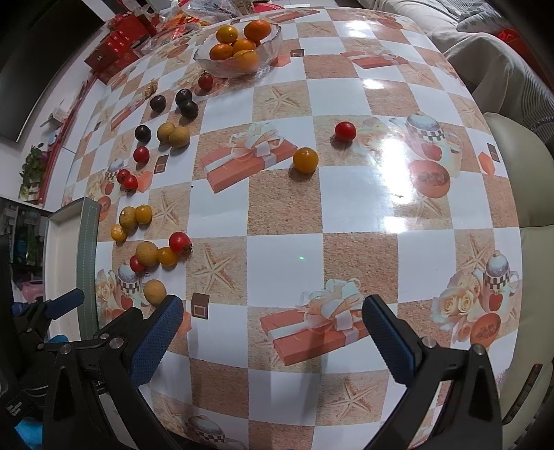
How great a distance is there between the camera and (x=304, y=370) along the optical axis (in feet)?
0.53

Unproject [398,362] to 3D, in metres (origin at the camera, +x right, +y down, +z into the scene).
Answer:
(0.051, 0.051, 0.063)

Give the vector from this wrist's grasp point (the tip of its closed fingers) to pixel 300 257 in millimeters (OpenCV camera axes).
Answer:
(23, -19, 50)

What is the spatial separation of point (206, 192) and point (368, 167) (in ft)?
0.53

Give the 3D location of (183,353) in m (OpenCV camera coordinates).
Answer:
(-0.094, 0.125, 0.188)

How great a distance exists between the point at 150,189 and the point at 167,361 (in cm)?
20.6

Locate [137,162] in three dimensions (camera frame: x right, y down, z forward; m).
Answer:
(-0.189, -0.104, 0.244)

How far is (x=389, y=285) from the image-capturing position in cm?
15.8

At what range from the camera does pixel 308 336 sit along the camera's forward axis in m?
0.17

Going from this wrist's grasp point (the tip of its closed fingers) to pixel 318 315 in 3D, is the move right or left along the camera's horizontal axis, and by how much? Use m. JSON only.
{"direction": "right", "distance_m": 0.038}

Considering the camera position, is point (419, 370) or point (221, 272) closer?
point (419, 370)

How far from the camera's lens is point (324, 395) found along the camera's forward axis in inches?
5.99

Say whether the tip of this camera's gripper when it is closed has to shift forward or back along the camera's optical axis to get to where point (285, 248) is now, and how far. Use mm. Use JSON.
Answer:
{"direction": "forward", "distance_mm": 54}

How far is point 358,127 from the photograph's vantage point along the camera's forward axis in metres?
0.18

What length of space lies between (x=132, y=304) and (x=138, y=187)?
150 mm

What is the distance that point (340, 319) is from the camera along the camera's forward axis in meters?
0.16

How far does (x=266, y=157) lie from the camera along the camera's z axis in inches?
7.91

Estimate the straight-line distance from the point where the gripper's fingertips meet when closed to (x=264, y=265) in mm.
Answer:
57

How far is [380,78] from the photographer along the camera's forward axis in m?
0.19

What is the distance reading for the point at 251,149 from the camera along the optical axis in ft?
0.68

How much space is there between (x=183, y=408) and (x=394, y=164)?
1.169 feet

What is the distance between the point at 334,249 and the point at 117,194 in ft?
0.97

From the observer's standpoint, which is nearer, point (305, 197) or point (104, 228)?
point (305, 197)

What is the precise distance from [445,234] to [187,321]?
0.27 metres

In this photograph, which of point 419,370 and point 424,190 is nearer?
point 419,370

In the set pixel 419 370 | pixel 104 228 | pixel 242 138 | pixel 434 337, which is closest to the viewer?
pixel 419 370

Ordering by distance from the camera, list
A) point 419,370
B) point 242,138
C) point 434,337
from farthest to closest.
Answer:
point 242,138 → point 434,337 → point 419,370
